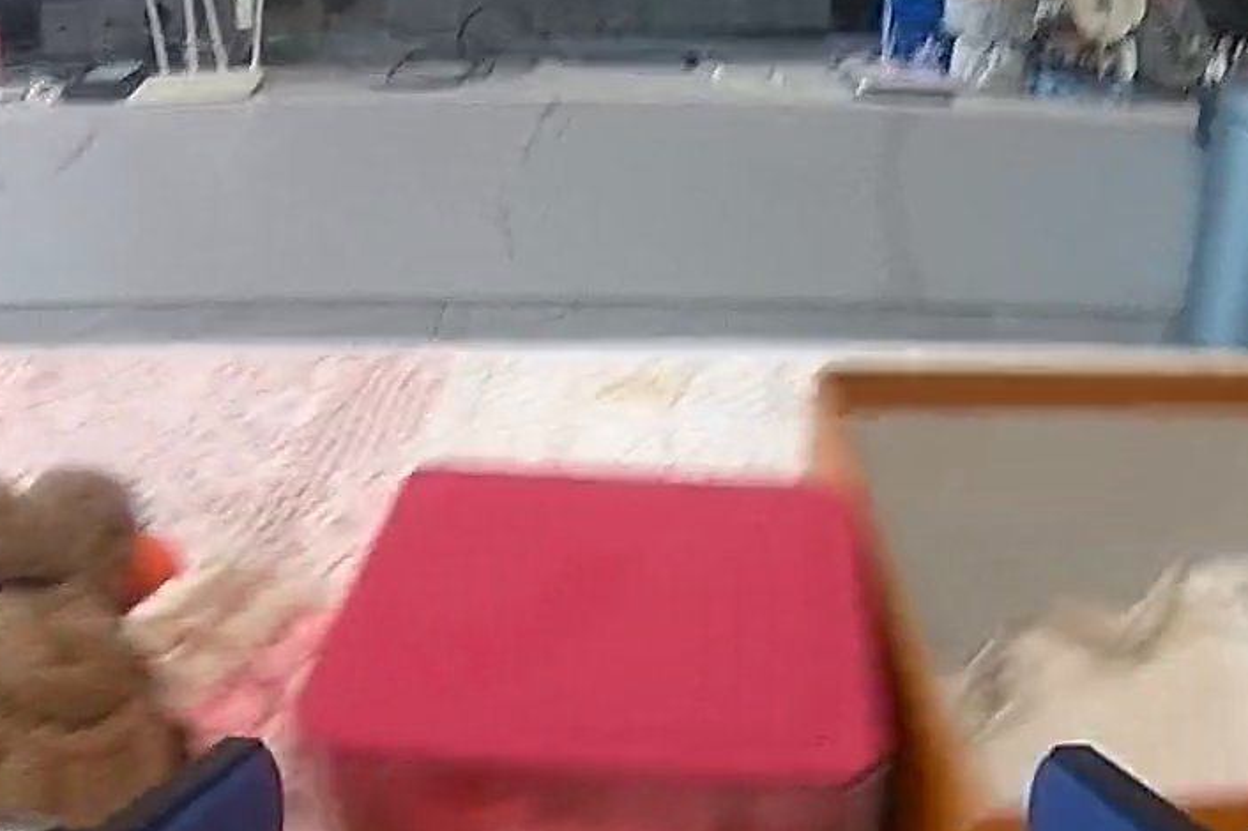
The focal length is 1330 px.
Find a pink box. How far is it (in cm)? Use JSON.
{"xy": [587, 716], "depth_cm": 25.7}
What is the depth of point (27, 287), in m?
1.894
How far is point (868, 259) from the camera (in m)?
1.864
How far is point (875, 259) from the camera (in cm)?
186.3
